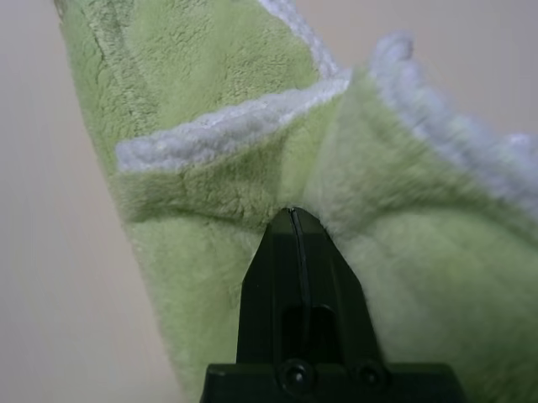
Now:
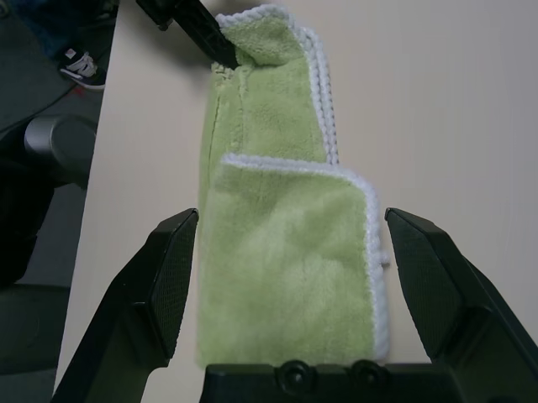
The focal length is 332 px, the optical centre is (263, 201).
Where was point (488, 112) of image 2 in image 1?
out of view
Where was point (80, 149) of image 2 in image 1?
out of view
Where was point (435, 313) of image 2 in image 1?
on the gripper
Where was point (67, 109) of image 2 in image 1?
out of view
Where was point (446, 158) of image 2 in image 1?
out of view
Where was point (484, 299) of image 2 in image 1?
on the gripper
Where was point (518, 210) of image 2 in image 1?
out of view
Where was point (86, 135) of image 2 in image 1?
out of view
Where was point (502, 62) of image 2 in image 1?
out of view
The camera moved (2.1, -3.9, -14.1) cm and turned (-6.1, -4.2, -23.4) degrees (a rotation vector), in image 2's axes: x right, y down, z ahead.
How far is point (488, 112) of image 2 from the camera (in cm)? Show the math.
Match in image 1: out of view, so can't triangulate
Depth ~ 27.0 cm
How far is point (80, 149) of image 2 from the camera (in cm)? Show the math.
Match in image 1: out of view, so can't triangulate
Depth ~ 45.8 cm
